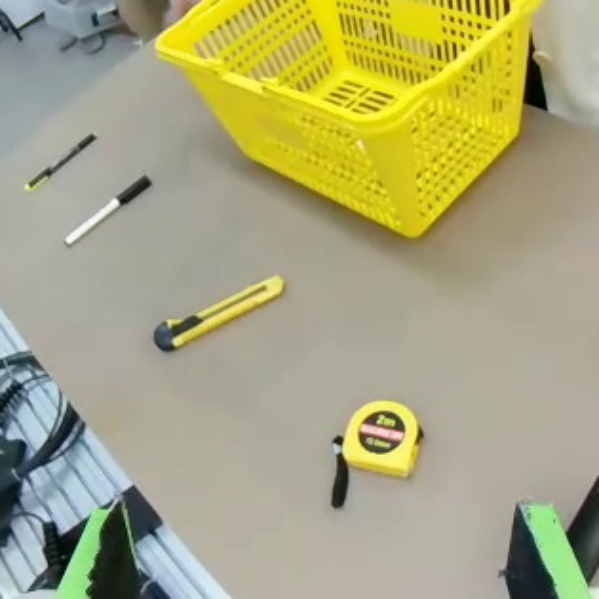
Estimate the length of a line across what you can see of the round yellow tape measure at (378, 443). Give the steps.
True size ~ 7.6 cm
Opposite edges: (336, 463), (419, 425)
Apparent size = sqrt((419 - 336)**2 + (463 - 425)**2) = 91 px
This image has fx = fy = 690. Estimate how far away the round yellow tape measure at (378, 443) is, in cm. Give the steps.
Depth = focal length * true size / apparent size = 690 * 7.6 / 91 = 57.6 cm
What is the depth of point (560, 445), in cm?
51.6
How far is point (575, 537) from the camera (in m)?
0.44
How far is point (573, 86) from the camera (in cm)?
73.8
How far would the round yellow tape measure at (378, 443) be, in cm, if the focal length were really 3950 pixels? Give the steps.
Depth = focal length * true size / apparent size = 3950 * 7.6 / 91 = 329.9 cm
